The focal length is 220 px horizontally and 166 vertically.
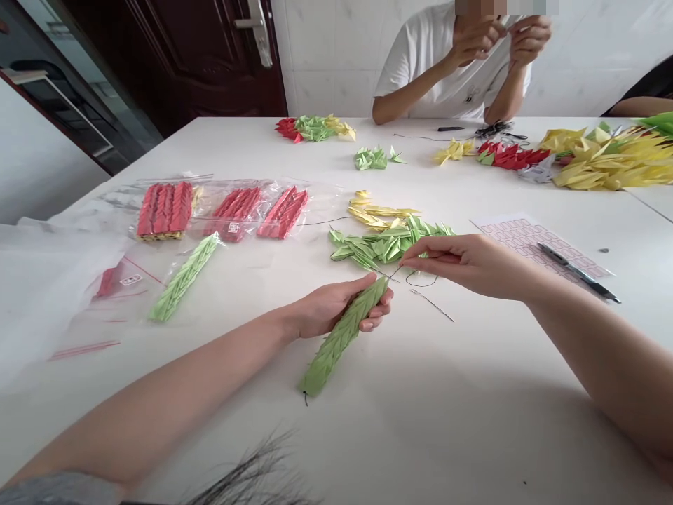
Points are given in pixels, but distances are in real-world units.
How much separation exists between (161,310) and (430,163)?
2.329ft

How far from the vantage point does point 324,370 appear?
240mm

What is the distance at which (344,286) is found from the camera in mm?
234

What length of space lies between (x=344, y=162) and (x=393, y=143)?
0.658ft

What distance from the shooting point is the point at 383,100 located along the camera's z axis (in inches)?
29.27

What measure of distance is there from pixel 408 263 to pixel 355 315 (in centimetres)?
9.5

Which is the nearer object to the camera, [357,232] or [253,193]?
[357,232]

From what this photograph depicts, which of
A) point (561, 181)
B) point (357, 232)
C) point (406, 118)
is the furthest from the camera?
point (406, 118)

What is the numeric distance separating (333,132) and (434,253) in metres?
0.740

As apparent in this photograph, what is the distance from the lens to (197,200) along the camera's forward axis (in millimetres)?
446

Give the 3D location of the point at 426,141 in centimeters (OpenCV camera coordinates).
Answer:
(27.7, -45.2, 69.5)

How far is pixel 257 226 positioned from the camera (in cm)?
40.5

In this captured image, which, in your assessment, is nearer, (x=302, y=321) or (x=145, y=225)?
(x=302, y=321)

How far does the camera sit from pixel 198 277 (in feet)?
1.119

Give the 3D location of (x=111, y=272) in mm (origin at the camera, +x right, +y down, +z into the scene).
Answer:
(-363, 43, 342)

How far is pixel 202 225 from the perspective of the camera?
0.395 m

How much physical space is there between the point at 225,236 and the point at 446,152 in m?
0.634

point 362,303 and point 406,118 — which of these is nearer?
point 362,303

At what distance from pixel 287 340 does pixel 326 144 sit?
2.404ft

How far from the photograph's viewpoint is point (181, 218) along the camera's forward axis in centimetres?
38.8

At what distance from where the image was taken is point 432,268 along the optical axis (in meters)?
0.222

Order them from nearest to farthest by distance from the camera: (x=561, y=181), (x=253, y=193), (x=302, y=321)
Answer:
(x=302, y=321) < (x=253, y=193) < (x=561, y=181)

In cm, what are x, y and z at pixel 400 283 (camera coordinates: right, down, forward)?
(9.6, 6.2, 33.8)
